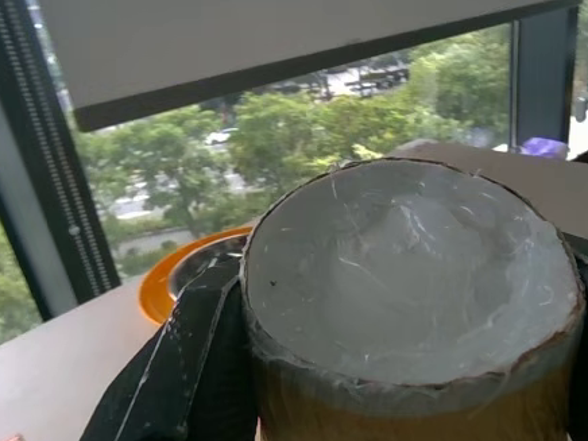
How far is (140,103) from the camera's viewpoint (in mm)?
730

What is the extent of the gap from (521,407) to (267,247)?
44 mm

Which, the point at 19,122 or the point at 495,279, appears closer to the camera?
the point at 495,279

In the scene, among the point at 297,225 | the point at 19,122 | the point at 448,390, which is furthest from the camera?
the point at 19,122

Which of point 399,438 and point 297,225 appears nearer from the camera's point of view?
point 399,438

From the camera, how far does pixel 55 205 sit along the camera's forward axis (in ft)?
2.491

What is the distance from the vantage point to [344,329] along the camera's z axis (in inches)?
2.90

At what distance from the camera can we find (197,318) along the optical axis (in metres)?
0.074

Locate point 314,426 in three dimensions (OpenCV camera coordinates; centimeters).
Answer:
(0.3, 2.8, 7.1)

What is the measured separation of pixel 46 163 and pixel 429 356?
2.486 feet

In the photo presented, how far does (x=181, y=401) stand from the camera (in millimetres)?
62

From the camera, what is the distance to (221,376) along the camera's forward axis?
70 millimetres

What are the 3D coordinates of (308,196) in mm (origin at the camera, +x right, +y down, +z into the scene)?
(3, -4, 95)

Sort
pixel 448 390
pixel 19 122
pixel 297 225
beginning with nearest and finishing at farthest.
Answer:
1. pixel 448 390
2. pixel 297 225
3. pixel 19 122

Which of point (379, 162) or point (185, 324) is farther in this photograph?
point (379, 162)

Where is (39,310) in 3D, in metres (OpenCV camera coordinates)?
(-0.404, 0.146, 0.890)

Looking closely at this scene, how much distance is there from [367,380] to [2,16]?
752mm

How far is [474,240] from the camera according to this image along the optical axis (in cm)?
8.4

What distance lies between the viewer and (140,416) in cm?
6.2

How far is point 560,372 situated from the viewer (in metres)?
0.067

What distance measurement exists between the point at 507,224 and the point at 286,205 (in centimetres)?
3.7

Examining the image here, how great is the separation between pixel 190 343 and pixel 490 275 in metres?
0.044
